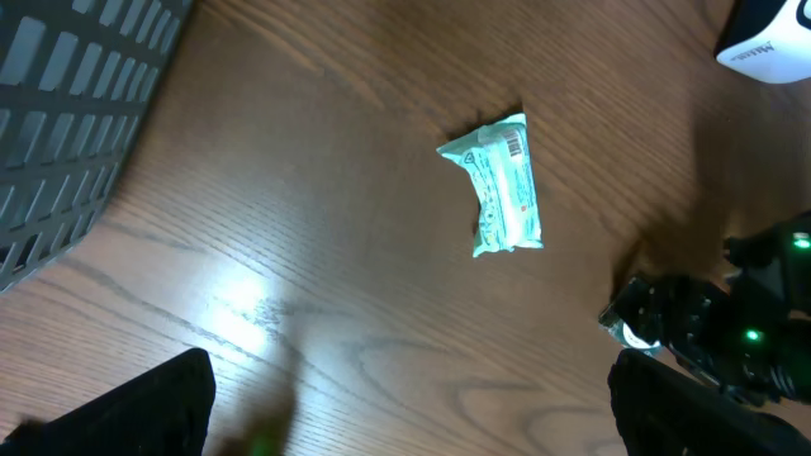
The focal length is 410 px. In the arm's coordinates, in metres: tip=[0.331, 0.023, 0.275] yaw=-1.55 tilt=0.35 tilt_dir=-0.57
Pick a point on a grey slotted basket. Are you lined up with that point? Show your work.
Grey slotted basket: at (85, 48)
Going straight down, the gripper lands at: (344, 213)
Offset right in the image ≈ -0.126 m
Offset up in the image ≈ 0.099 m
Image right, in the arm's axes = (cos(yaw), sin(yaw)) = (cos(-1.55), sin(-1.55)) = (0.021, -1.000)
Image up, in the arm's axes = (-sin(yaw), cos(yaw)) = (1.000, 0.021)
Move = offset right × image right + offset up × image up = -0.126 × (0.021, -1.000) + 0.099 × (1.000, 0.021) = (0.096, 0.128) m
Target = tip + move = (0.331, 0.023) + (0.096, 0.128) = (0.427, 0.151) m
Length of the move = √(0.096² + 0.128²) = 0.160 m
Lined up (within 0.02 m)? 0.160 ≥ 0.02, so no
